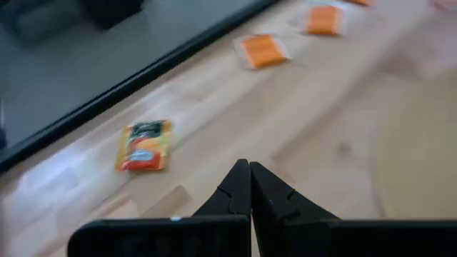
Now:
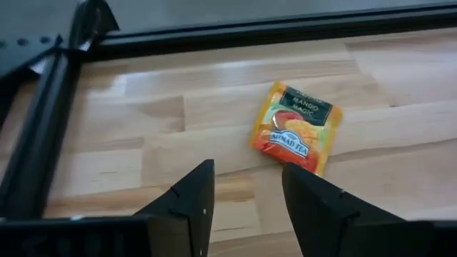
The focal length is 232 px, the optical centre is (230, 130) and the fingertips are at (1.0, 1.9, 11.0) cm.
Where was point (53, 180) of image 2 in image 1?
out of view
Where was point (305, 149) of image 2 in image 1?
[151, 154]
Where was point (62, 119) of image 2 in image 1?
out of view
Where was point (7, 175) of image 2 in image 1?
out of view
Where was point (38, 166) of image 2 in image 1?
out of view
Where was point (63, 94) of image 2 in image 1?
out of view
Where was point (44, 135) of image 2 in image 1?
out of view
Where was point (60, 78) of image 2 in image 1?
out of view
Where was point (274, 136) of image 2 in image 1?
[131, 157]
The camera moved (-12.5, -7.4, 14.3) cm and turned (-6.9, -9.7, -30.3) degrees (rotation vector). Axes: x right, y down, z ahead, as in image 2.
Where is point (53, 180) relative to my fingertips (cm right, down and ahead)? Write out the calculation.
Match in image 1: out of view, so can't triangulate
Depth ≈ 21.9 cm
Right of the camera ≈ -17.0 cm
Down from the camera ≈ 4.7 cm
From the fingertips = (right, down, depth) - fingertips = (-17.0, 4.7, 21.9) - (1.0, 1.9, 11.0) = (-18.0, 2.8, 10.9) cm
Between the fingers? no
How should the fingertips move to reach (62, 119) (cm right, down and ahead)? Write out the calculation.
Match in image 1: out of view, so can't triangulate
Depth ≈ 24.8 cm
Right of the camera ≈ -18.2 cm
Down from the camera ≈ -1.2 cm
From the fingertips = (right, down, depth) - fingertips = (-18.2, -1.2, 24.8) - (1.0, 1.9, 11.0) = (-19.2, -3.1, 13.8) cm
Between the fingers? no
